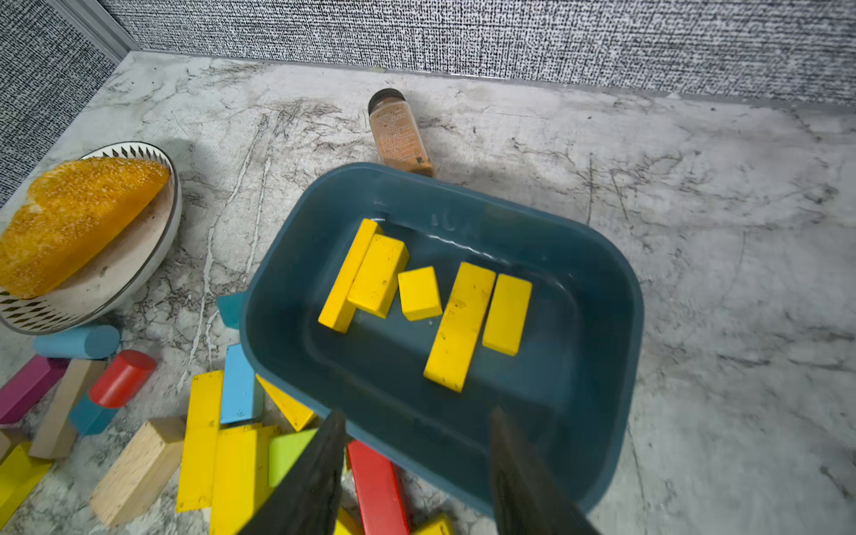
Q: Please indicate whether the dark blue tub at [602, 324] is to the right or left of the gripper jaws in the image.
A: right
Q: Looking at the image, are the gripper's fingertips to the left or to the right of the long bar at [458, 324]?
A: left
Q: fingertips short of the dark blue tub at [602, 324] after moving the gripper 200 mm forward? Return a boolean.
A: False
